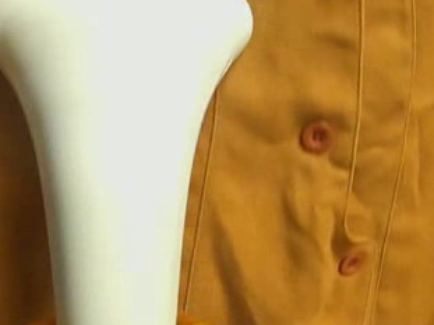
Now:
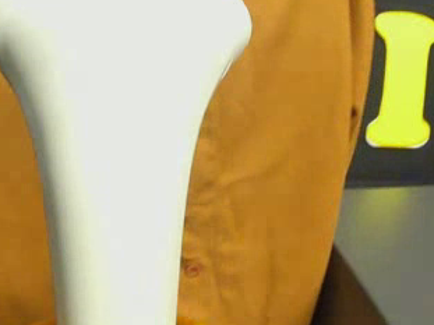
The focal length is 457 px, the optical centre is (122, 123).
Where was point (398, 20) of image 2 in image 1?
out of view
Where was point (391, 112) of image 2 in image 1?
out of view
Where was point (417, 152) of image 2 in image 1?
out of view
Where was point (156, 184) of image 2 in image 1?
moved
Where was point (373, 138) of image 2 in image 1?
hidden
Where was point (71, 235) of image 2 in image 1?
moved
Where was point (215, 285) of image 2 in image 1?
[364, 301]
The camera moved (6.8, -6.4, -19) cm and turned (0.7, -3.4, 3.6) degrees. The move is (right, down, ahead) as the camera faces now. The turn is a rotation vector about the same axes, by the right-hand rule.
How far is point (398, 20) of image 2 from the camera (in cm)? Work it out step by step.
Match in image 1: out of view, so can't triangulate
Estimated depth ≈ 76.2 cm
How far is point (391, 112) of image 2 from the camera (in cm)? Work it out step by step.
Match in image 1: out of view, so can't triangulate
Estimated depth ≈ 81.1 cm
